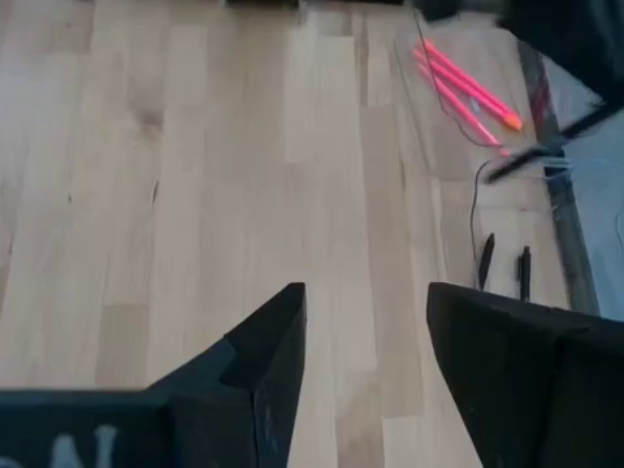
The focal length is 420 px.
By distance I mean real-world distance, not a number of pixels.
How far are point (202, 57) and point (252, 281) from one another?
0.951 feet

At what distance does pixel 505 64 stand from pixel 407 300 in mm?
375

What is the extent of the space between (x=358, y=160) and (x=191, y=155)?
0.647 feet

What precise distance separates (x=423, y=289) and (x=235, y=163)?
0.858 feet

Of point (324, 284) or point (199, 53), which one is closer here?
point (324, 284)

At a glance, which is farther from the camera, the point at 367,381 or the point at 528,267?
the point at 528,267

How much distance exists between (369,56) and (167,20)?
0.27m

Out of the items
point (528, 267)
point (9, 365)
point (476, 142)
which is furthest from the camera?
point (476, 142)

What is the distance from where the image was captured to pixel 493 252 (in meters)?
0.50

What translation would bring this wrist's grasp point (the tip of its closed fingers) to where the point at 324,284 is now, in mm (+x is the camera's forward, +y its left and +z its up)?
(356, 0, -37)

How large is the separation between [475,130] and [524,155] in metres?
0.07

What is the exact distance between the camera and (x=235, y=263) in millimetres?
460

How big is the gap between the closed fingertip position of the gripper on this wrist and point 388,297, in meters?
0.37

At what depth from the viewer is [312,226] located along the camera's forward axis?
1.581ft

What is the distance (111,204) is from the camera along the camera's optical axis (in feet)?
1.51

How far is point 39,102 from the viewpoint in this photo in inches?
19.07

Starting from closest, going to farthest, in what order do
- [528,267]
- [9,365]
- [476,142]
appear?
[9,365] → [528,267] → [476,142]

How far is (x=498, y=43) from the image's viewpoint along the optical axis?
0.59m

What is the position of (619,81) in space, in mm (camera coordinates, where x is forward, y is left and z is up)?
(231, -176, 87)

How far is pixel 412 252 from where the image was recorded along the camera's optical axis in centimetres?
48.8

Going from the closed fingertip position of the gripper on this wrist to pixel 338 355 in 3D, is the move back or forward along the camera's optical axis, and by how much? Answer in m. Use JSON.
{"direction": "forward", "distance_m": 0.337}

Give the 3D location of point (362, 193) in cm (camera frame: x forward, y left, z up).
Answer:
(50.1, -6.0, 4.9)

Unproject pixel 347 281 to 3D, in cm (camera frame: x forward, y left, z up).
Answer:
(46.9, -4.1, -5.3)

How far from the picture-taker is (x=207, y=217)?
471 millimetres

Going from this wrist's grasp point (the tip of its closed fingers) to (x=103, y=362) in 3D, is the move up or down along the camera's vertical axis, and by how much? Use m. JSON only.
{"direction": "down", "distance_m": 0.108}

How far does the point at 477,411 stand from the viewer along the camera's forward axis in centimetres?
8.0

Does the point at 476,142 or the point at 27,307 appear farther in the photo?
the point at 476,142
